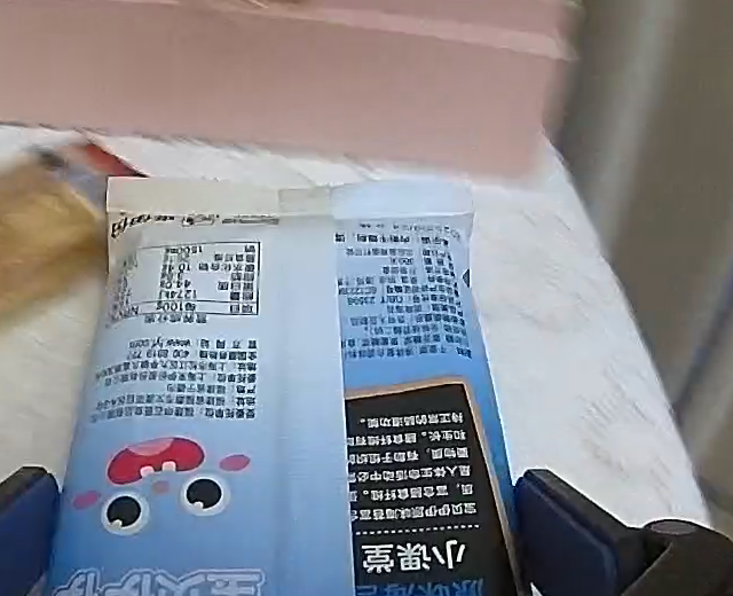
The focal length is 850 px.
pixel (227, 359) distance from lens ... 5 inches.
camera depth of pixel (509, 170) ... 11 inches.
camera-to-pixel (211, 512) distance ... 4 inches.
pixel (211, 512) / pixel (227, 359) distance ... 1 inch.
